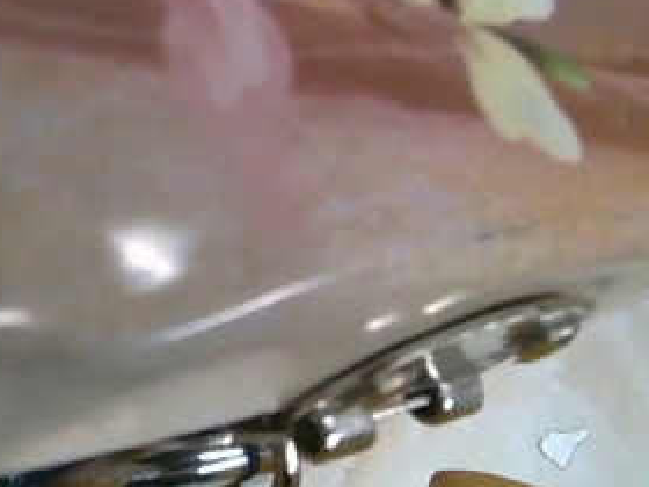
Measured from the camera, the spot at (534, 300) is 5.6 cm away.
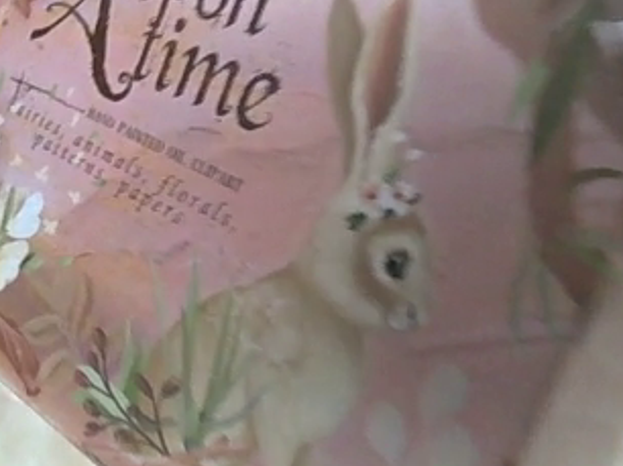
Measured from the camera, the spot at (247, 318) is 13.4 cm away.
